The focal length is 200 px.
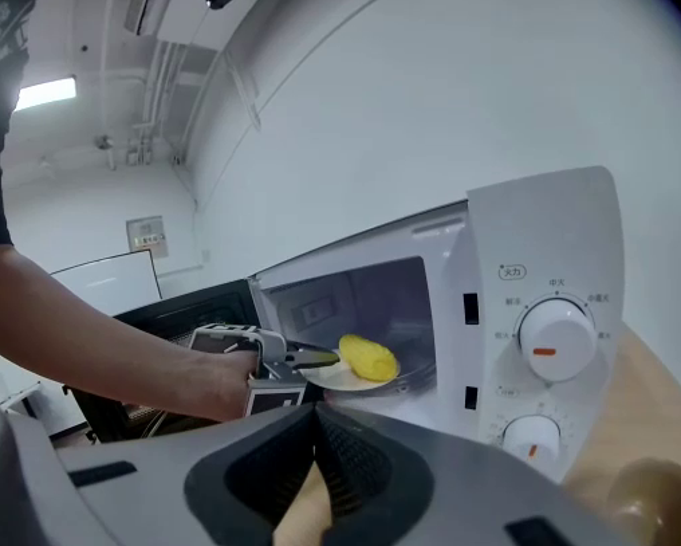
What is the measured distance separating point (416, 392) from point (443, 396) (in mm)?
83

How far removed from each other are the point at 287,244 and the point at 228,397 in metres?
1.041

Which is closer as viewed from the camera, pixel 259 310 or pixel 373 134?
pixel 259 310

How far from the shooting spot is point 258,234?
1.286 metres

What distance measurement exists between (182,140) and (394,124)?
2.491 m

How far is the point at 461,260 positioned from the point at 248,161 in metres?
1.494

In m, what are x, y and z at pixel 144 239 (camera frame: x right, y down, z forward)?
(-2.134, -0.448, 1.658)

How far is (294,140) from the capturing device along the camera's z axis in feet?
3.076

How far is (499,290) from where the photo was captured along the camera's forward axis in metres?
0.090

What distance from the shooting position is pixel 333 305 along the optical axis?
0.467 metres

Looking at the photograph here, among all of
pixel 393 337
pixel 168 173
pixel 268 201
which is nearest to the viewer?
pixel 393 337

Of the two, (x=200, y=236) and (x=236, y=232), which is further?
(x=200, y=236)

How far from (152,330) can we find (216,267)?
2022 mm

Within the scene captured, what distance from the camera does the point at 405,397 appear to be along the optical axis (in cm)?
21.4

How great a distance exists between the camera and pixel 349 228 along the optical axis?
84.2 centimetres

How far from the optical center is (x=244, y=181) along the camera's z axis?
1.287 m

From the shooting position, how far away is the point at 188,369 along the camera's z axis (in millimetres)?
126

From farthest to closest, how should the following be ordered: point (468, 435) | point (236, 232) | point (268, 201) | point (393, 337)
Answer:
point (236, 232) → point (268, 201) → point (393, 337) → point (468, 435)

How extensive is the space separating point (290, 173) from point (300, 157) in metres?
0.107

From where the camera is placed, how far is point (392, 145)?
664mm

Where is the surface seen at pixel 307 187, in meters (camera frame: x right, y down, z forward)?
(-0.151, -0.414, 0.941)

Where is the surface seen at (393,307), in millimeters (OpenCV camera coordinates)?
(121, 77, 449)

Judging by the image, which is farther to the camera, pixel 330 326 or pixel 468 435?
pixel 330 326
